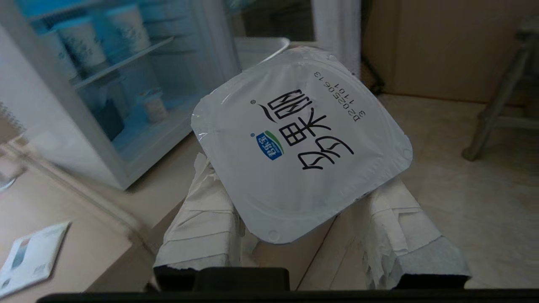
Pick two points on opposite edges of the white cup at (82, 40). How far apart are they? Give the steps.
True span ≈ 6.4 cm
Endpoints: (69, 50), (95, 32)
Span in pixels = √((95 - 69)² + (50 - 32)²) = 32 px
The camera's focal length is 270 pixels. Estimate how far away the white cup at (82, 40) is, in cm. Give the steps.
Depth = focal length · true span / span in pixels = 270 · 6.4 / 32 = 54.0 cm
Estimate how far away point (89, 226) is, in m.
0.490
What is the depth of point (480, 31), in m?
1.577
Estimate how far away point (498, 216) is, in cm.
121.3
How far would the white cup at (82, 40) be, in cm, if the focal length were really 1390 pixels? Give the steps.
Depth = focal length · true span / span in pixels = 1390 · 6.4 / 32 = 278.0 cm
